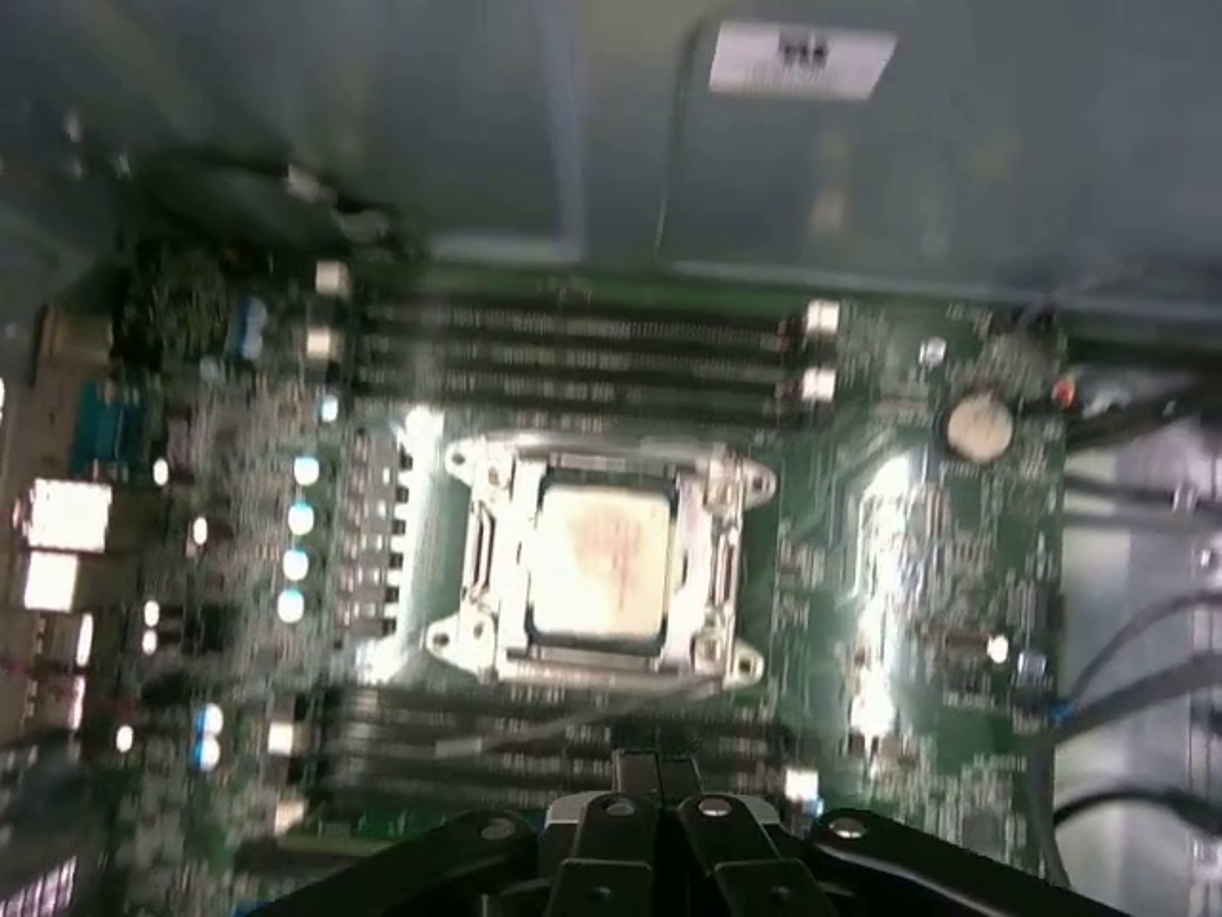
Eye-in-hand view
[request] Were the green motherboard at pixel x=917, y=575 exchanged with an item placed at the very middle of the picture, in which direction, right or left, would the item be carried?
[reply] right
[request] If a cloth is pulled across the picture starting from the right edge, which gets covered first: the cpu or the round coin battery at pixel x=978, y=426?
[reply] the round coin battery
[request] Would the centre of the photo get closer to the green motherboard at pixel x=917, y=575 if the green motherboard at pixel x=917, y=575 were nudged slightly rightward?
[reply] no
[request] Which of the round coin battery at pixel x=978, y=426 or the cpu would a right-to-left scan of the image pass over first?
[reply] the round coin battery
